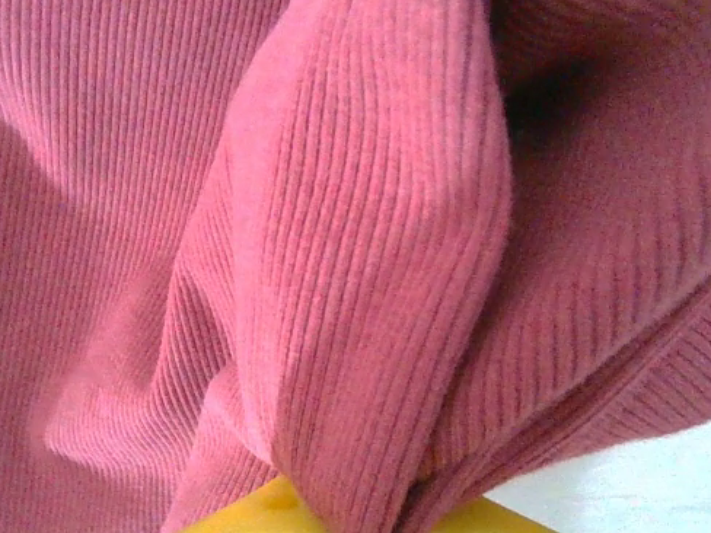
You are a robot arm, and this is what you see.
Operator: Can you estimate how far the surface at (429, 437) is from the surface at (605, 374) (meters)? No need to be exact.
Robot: 0.03 m
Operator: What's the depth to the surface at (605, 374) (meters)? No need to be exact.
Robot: 0.07 m
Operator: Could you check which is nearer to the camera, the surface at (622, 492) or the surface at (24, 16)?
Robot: The surface at (24, 16)
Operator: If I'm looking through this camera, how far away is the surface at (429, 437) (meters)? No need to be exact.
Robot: 0.06 m
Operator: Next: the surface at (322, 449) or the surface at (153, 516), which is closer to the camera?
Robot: The surface at (322, 449)
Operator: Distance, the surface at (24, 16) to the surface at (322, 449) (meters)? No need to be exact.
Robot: 0.12 m
